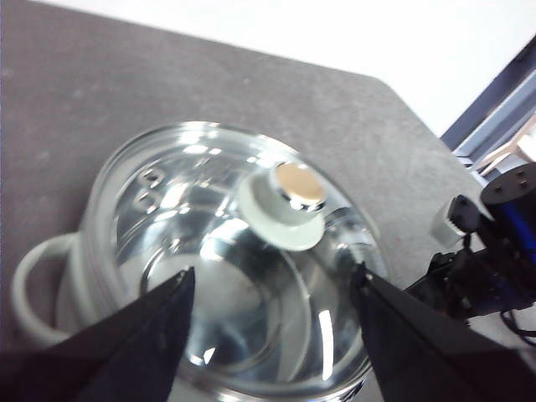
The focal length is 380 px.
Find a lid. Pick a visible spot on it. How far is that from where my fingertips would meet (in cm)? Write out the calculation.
Where the fingertips would meet: pixel (273, 278), depth ≈ 13.3 cm
Lid: pixel (269, 311), depth ≈ 38.9 cm
Ahead = object depth - fingertip depth = 38.9 - 13.3 = 25.6 cm
Right of the fingertips ≈ -0.5 cm
Down from the fingertips ≈ 8.6 cm
Total distance = √(ahead² + right² + down²) = √(25.6² + (-0.5)² + 8.6²) = 27.0 cm
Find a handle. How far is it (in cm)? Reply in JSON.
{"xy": [42, 334], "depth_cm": 19.8}
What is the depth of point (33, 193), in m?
0.388
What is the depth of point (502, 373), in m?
0.061
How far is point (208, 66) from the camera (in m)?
0.707
